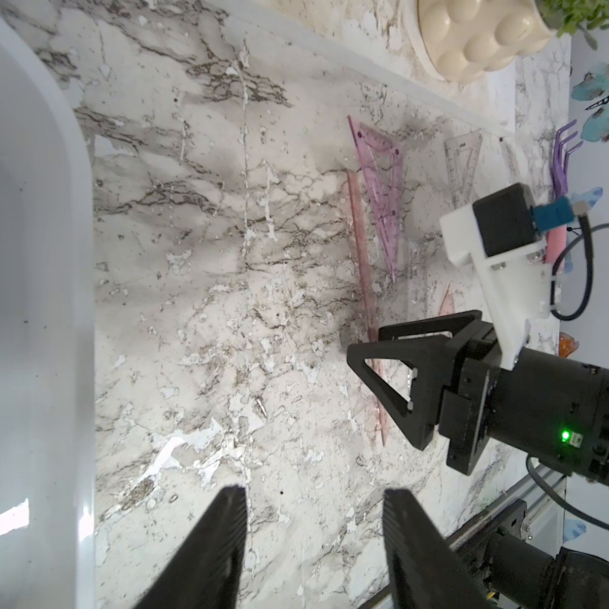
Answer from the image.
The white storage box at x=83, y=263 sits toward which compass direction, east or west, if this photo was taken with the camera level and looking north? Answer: west
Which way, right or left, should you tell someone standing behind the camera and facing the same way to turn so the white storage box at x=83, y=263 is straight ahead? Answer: left
